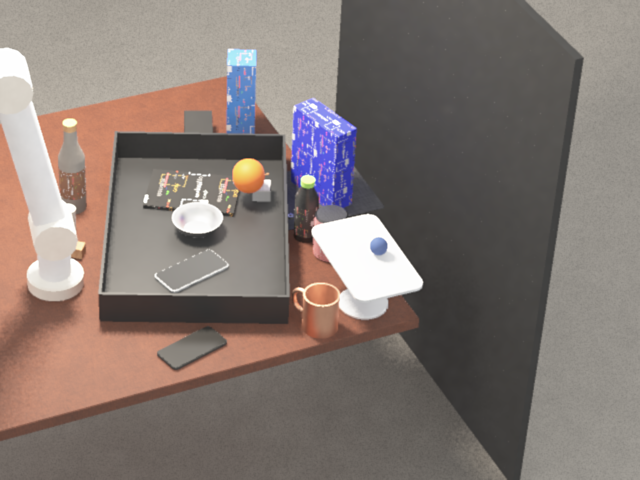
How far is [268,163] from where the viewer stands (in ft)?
14.569

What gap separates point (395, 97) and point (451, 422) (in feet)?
2.683

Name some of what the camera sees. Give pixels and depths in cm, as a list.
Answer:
- ball (378,246): 394.4 cm
- phone (191,348): 389.8 cm

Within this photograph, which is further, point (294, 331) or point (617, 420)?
point (617, 420)

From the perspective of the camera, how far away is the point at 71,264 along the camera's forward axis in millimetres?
4058

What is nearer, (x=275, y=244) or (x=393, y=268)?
(x=393, y=268)

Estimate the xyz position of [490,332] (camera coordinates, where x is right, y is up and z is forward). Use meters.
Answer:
(0.401, -0.217, 4.409)

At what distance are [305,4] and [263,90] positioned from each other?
54.3cm

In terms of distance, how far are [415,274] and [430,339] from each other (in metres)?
0.840

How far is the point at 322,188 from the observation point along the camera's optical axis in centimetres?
429.3

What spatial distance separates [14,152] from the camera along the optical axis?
3.795 meters

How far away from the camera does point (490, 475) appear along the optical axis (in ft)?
14.835

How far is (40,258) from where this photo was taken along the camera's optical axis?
398.1cm

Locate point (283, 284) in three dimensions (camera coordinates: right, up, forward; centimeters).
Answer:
(-7.9, -9.7, 408.5)

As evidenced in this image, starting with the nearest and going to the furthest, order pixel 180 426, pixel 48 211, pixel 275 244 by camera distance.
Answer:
pixel 48 211, pixel 275 244, pixel 180 426

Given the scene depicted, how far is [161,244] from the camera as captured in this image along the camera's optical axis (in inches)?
164.50

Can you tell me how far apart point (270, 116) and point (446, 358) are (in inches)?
51.48

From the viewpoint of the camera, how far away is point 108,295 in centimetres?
392.3
